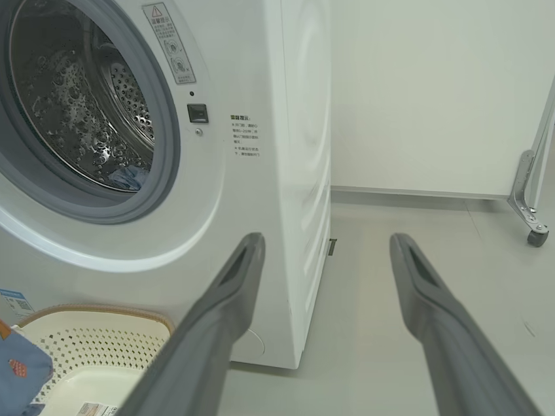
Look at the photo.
(1) What's the camera's distance to the surface at (x=4, y=34), in inches? Digits only.
Solution: 18.5
(2) Of the basket seen at (x=93, y=345) and the surface at (x=308, y=163), which sits deeper in the scene?
Solution: basket seen at (x=93, y=345)
(3) Find the distance between the surface at (x=182, y=353) and the camera. I need it in inches. Digits only.
Solution: 2.5
(4) What's the z-distance of the surface at (x=191, y=4) from the camera, in inches? Digits only.
Solution: 12.1
(5) What is the distance between the surface at (x=4, y=34) and the basket seen at (x=93, y=345), measured point to point, in inches? Digits only.
Solution: 20.4
(6) Give me the depth of the surface at (x=214, y=237). I need it in inches. Digits only.
Solution: 17.4
(7) Does the surface at (x=33, y=119) sit beyond the 10 in mark from the camera?
Solution: yep
(8) What distance separates the surface at (x=311, y=216) from the camera, in inches? Digits only.
Solution: 22.9
